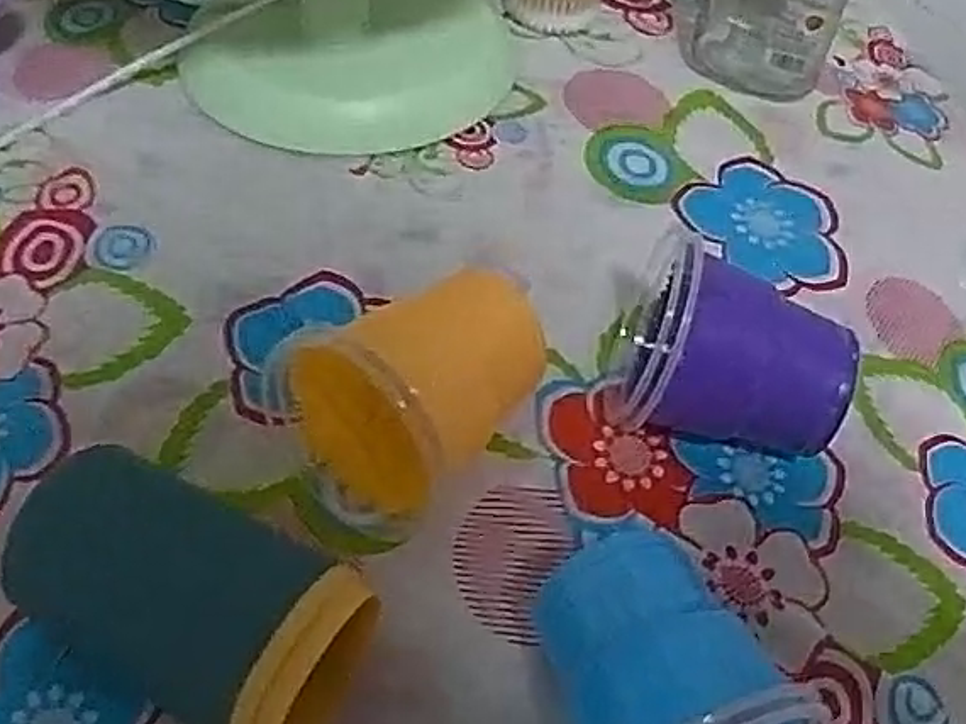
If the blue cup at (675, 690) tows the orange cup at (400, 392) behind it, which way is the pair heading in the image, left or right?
Right.
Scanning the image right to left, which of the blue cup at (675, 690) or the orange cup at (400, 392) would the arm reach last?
The orange cup.
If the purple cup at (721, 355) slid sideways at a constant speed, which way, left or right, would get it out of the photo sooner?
Right.
